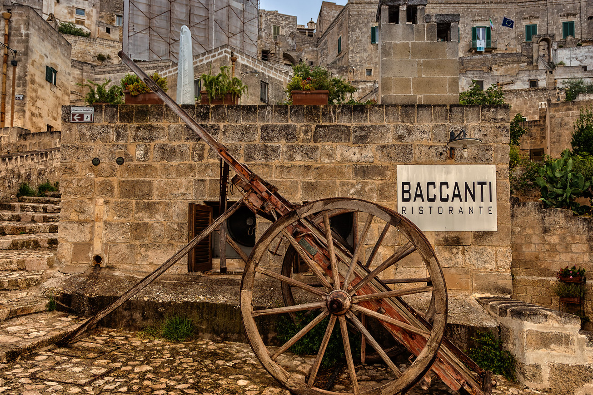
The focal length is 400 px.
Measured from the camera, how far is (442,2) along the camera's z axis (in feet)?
123

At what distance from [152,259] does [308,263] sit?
2826mm

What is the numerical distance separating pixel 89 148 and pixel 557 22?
4339 centimetres

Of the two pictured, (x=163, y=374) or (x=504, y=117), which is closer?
(x=163, y=374)

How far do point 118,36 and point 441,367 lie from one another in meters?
39.9

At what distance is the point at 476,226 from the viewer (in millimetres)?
4833

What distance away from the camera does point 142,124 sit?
214 inches

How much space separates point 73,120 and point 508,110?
5696 mm

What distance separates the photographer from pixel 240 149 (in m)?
5.27

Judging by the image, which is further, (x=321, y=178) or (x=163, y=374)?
(x=321, y=178)

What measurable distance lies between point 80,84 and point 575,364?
2505 centimetres

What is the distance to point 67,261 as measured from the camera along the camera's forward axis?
17.9 feet

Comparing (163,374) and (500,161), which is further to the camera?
(500,161)

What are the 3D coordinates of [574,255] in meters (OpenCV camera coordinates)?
(6.87, 1.43, 9.38)

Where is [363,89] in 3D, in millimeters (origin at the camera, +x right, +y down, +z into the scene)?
(4947, -7916, 29238)

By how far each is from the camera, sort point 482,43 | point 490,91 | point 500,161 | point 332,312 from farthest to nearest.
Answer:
point 482,43 > point 490,91 > point 500,161 > point 332,312

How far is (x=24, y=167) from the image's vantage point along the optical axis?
10.8m

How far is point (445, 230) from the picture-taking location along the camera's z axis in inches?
193

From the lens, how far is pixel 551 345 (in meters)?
3.58

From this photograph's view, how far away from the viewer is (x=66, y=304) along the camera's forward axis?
498 centimetres

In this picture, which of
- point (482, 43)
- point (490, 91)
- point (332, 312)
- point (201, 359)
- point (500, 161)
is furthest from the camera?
point (482, 43)

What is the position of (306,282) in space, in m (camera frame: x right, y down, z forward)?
(0.12, 1.05, 4.93)

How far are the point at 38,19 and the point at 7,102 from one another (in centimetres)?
407
